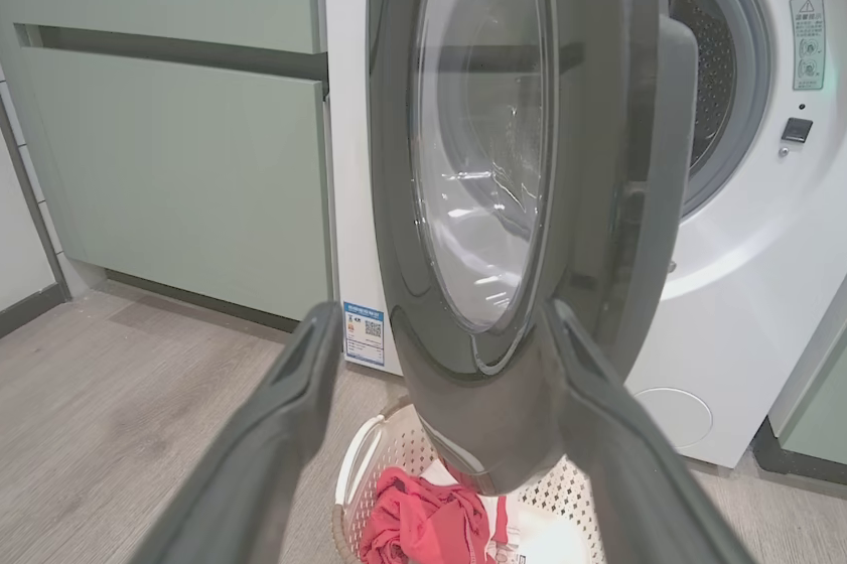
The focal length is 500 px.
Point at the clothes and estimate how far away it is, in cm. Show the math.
Location: (427, 534)
Edge pixels: (371, 514), (486, 548)
Span in pixels = √((486 − 371)² + (548 − 514)²) = 120 px
Actual span ≈ 11.9 cm
Depth = focal length × actual span / span in pixels = 500 × 11.9 / 120 = 49.6 cm
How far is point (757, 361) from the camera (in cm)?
58.3
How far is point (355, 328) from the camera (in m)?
0.779
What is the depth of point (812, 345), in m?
0.589
